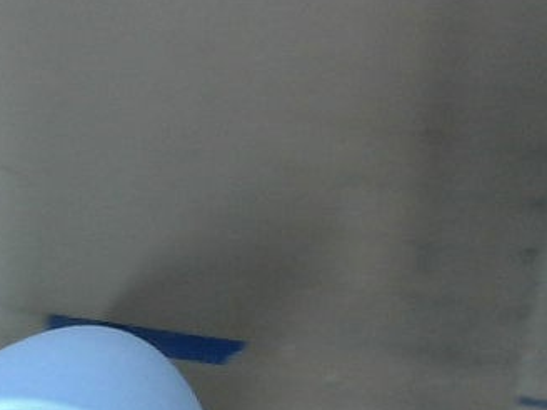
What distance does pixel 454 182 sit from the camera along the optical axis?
295 millimetres

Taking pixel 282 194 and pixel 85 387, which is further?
pixel 282 194

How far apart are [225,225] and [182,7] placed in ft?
0.261

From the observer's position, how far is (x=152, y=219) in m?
0.279

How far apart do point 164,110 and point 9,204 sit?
6.5 centimetres

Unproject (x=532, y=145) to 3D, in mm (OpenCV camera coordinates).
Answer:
(94, -21, 299)

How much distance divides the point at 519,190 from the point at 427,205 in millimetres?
35

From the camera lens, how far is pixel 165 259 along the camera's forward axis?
0.917ft

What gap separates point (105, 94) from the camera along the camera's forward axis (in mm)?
275

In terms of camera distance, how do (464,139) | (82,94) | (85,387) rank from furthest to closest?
(464,139)
(82,94)
(85,387)

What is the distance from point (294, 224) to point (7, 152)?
0.352ft

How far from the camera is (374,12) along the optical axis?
28.9 centimetres

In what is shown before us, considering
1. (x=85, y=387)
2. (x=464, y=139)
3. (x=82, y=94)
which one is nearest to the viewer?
(x=85, y=387)

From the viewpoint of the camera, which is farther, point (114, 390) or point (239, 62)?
point (239, 62)

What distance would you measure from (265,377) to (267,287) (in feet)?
0.111

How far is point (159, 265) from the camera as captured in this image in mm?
279

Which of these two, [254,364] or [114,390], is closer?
[114,390]

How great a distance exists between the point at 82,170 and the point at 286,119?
76 millimetres

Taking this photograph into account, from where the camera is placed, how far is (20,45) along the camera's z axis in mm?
270

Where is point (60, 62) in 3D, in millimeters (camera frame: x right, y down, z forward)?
(-76, -51, 272)

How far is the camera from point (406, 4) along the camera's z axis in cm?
29.0

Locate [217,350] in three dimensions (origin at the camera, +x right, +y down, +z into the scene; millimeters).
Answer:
(-21, 54, 283)

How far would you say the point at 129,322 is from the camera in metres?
0.278
